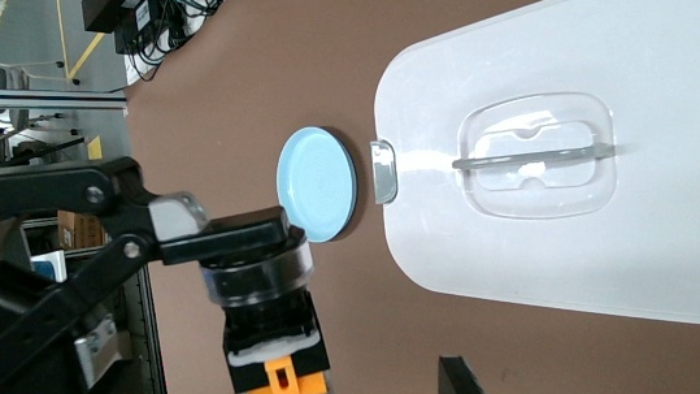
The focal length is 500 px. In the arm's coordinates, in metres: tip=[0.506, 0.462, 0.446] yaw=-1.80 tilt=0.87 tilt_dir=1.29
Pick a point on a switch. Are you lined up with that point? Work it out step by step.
Switch: pixel (278, 354)
Going straight down, the gripper lands at: (618, 243)
Error right in the picture ≈ 0.018 m, after correcting for the viewing angle (in raw pixels, the point is left of the landing spot)
Error up in the picture ≈ 0.015 m, after correcting for the viewing angle (in raw pixels, the point is below the landing spot)
Picture right, in the arm's axes = (cos(yaw), sin(yaw)) = (cos(-1.80), sin(-1.80)) = (-0.227, -0.974)
Picture up, in the arm's axes = (-sin(yaw), cos(yaw)) = (0.974, -0.227)
Move = error right * picture right + error up * picture up = 0.018 * (-0.227, -0.974) + 0.015 * (0.974, -0.227) = (0.011, -0.021) m
Target = tip + move = (0.506, 0.462) + (0.011, -0.021) = (0.517, 0.441) m
Length of the move = sqrt(0.011^2 + (-0.021)^2) = 0.024 m
Lined up (within 0.02 m)? 0.024 >= 0.02, so no
